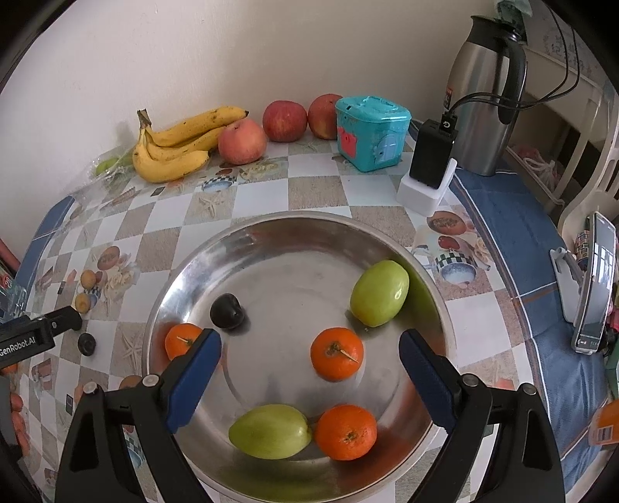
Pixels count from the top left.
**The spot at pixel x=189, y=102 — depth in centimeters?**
around 33.3 centimeters

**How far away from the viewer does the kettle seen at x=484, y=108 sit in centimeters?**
around 21.6 centimeters

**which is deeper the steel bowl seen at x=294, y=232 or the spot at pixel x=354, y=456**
the steel bowl seen at x=294, y=232

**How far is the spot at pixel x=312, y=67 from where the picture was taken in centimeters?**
around 31.0 centimeters

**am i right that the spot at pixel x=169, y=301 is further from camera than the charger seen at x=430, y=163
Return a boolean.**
false

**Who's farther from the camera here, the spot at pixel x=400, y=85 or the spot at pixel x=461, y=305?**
the spot at pixel x=400, y=85

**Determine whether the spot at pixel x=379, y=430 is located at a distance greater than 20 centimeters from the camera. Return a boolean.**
false

